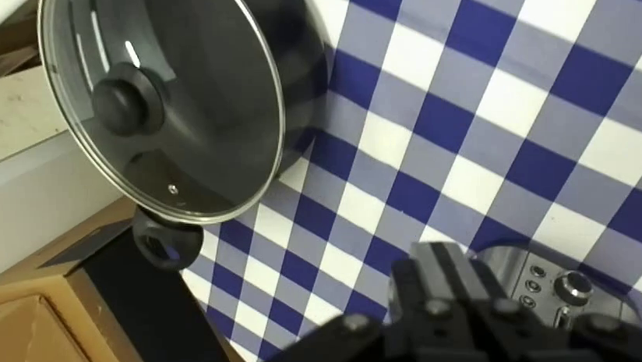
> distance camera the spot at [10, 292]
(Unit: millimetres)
1008 millimetres
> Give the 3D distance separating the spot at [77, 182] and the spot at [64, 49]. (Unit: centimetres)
105.8 centimetres
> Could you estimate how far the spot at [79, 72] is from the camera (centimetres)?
53.3 centimetres
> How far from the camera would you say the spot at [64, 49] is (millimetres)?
529 millimetres
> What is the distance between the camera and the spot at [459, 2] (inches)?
17.2 inches
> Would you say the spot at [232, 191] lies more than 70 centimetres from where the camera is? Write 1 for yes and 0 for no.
0
